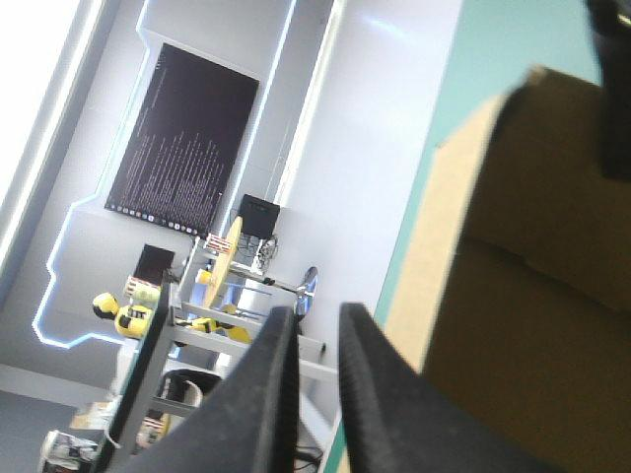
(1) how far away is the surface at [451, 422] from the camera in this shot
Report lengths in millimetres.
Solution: approximately 69 millimetres
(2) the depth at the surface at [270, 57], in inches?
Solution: approximately 230.7 inches
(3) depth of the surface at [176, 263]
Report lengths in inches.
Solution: approximately 242.1 inches
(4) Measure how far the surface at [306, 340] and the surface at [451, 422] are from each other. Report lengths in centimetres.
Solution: approximately 343.9 centimetres
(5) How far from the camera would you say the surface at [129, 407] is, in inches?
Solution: approximately 75.8 inches
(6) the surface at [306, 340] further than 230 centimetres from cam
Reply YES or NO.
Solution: YES
